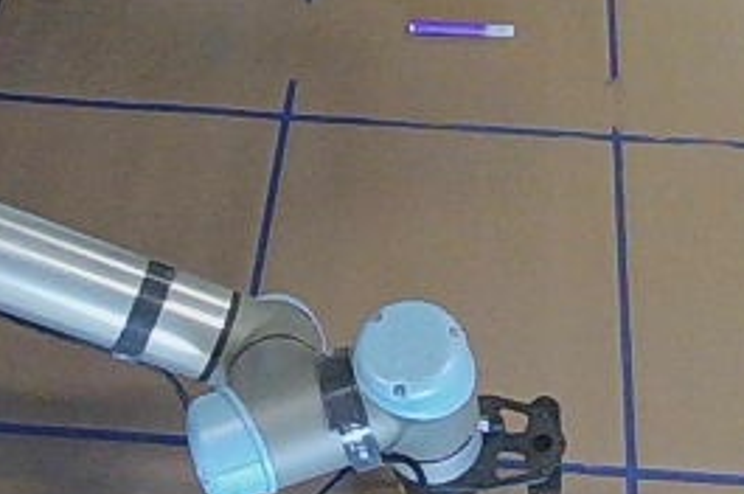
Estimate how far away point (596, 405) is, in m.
1.046
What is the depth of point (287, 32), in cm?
133.3
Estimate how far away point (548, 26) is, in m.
1.341
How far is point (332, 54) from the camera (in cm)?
131.1
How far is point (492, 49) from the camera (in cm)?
131.2
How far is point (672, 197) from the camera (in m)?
1.191
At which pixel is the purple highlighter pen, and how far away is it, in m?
(470, 29), 1.329 m
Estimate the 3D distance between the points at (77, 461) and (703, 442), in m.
0.614
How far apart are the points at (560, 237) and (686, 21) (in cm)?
37.8
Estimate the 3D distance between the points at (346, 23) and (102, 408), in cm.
56.5
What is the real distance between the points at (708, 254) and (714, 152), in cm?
14.0
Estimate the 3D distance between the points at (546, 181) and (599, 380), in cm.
24.6
